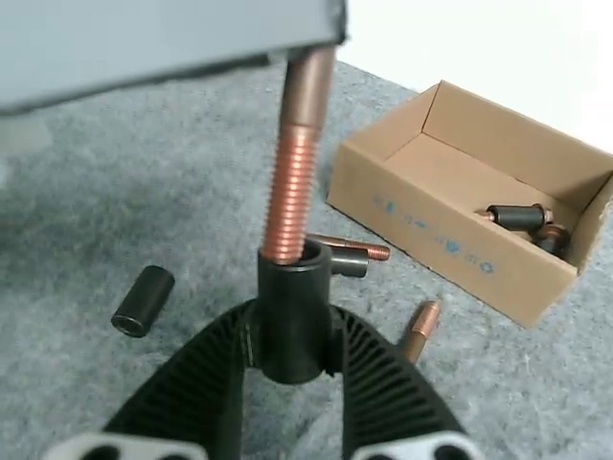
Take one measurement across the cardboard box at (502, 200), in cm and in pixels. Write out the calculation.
Real size ~ 15.4 cm
Edges: (375, 122), (589, 254)
Apparent size = sqrt((589 - 375)**2 + (254 - 122)**2) = 251 px
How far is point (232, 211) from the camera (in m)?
0.29
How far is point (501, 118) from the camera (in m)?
0.34
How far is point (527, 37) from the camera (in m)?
0.38
